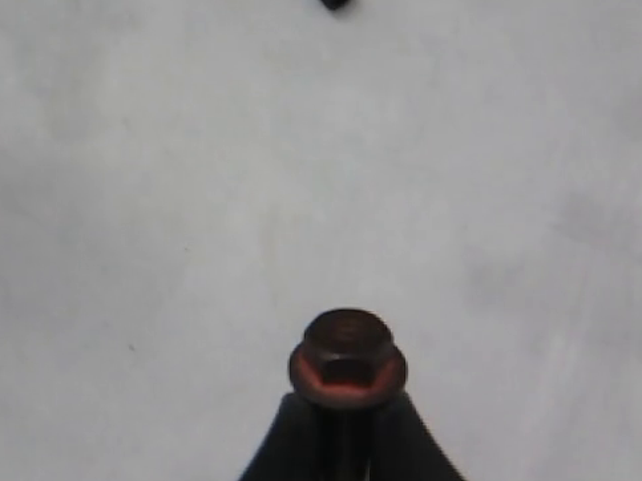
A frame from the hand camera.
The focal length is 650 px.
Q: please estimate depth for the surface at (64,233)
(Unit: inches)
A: 12.2 inches
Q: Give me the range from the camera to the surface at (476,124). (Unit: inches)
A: 11.4 inches
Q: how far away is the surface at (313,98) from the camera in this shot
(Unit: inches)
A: 11.9 inches
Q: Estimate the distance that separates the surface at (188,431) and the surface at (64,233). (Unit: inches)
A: 4.3 inches
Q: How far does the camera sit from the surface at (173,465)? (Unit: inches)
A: 11.3 inches
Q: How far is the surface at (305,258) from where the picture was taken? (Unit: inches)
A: 11.5 inches
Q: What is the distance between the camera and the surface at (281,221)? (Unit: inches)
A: 11.7 inches
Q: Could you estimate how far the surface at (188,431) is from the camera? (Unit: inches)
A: 11.4 inches
